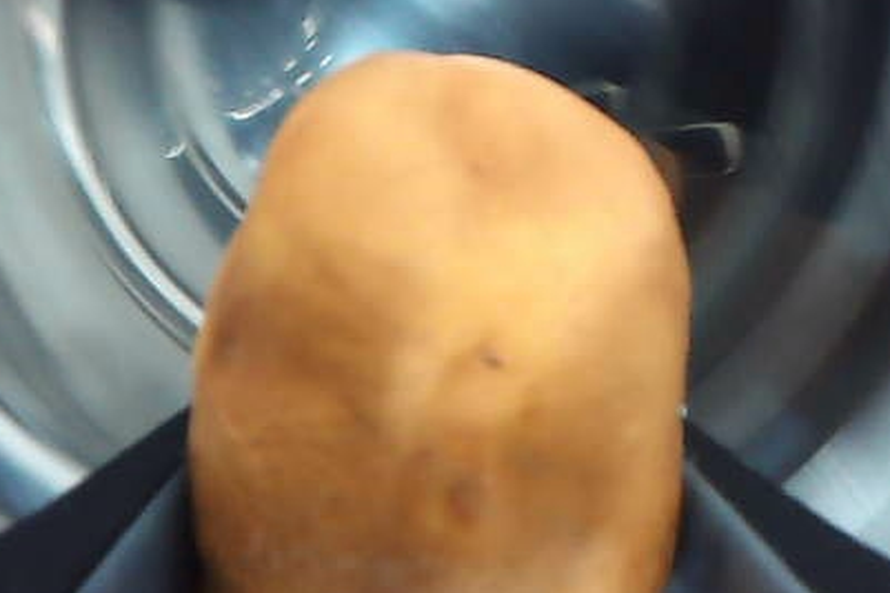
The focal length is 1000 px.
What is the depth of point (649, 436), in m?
0.100
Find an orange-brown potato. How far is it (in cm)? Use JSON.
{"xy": [442, 352], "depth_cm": 8.9}
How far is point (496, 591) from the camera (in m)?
0.090
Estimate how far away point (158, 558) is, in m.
0.100
